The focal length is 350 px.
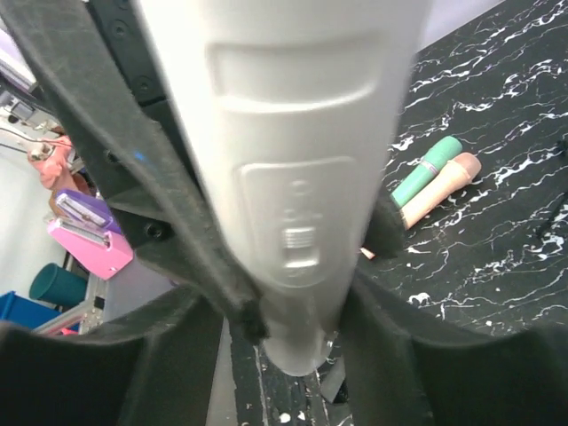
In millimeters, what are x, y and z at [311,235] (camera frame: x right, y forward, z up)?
(6, 75, -4)

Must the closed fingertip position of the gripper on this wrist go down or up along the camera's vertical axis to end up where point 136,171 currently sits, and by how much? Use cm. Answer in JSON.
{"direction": "up", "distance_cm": 3.0}

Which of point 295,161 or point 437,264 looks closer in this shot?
point 295,161

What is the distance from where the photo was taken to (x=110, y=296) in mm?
910

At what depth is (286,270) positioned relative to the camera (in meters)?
0.08

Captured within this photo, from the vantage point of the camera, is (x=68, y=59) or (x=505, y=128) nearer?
(x=68, y=59)

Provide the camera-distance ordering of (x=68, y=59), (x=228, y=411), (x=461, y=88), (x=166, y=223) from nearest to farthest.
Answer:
(x=68, y=59) → (x=166, y=223) → (x=228, y=411) → (x=461, y=88)

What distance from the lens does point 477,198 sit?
55.3 centimetres

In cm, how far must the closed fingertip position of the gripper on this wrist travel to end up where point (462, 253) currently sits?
46.1

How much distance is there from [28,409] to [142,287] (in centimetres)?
90.2

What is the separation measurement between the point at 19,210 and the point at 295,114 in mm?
2692

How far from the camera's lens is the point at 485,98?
2.097 feet

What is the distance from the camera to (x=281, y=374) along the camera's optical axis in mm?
569

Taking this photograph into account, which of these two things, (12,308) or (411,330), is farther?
(12,308)

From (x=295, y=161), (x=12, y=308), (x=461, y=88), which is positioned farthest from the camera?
(x=12, y=308)

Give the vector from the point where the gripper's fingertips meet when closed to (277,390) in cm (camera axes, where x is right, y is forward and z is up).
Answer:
(-1.0, 40.9, -26.1)

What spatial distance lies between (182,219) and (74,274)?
2410 mm

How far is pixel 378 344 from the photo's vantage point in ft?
0.25

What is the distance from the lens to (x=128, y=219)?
0.12 metres

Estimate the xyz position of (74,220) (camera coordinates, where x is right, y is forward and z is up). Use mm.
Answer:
(-546, 899, -10)

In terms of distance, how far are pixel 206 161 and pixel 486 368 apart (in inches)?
2.01

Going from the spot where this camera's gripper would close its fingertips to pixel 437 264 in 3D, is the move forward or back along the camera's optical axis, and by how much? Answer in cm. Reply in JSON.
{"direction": "forward", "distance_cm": 38.3}

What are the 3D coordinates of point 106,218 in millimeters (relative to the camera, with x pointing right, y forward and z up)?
(-500, 969, -6)

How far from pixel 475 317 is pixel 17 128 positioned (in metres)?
1.31

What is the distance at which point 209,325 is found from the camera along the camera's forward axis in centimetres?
10.3

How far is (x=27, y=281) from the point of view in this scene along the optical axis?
200.0cm

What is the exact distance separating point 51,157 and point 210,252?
1.55m
